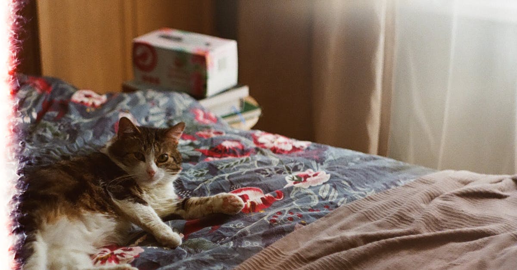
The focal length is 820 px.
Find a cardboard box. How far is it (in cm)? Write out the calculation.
Pixel: (185, 61)
Opposite edges: (132, 54), (236, 69)
Apparent size = sqrt((236 - 132)^2 + (69 - 54)^2) = 105 px
Physical size ≈ 28.4 cm
Distance = focal length * physical size / apparent size = 820 * 28.4 / 105 = 221.8 cm
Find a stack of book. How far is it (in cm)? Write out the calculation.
Pixel: (219, 104)
Opposite edges: (124, 82), (261, 113)
Apparent size = sqrt((261 - 124)^2 + (113 - 82)^2) = 140 px
Physical size ≈ 38.8 cm
Distance = focal length * physical size / apparent size = 820 * 38.8 / 140 = 227.3 cm
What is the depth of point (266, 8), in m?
2.520
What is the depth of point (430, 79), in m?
2.219
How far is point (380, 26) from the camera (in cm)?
222.2
